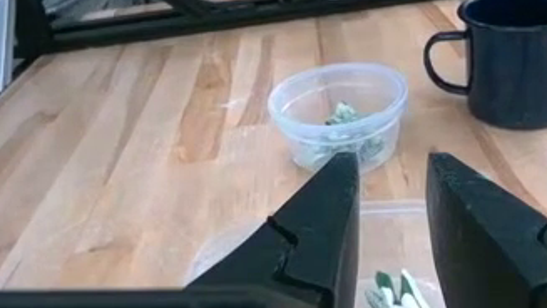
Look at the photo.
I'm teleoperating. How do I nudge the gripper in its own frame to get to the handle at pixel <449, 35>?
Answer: right 70 mm; down 61 mm; forward 349 mm
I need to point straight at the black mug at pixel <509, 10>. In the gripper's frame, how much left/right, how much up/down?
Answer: right 125 mm; down 45 mm
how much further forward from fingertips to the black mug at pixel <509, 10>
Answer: 374 mm
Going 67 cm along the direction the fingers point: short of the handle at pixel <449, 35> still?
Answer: nope
